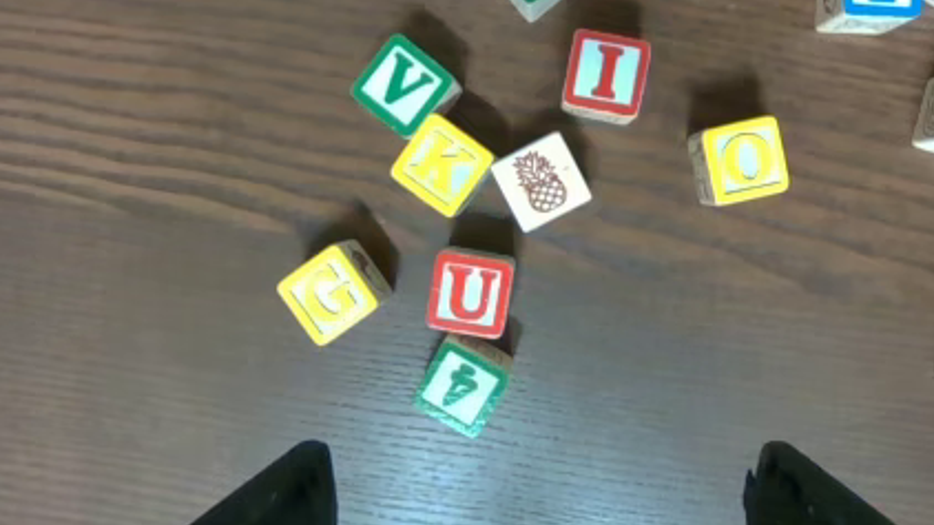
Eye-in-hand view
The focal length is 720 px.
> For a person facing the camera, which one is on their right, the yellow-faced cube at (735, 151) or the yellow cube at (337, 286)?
the yellow cube
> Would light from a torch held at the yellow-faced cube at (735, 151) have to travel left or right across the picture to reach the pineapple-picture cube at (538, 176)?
left
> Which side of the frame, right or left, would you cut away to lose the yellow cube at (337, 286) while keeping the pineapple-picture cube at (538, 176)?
left
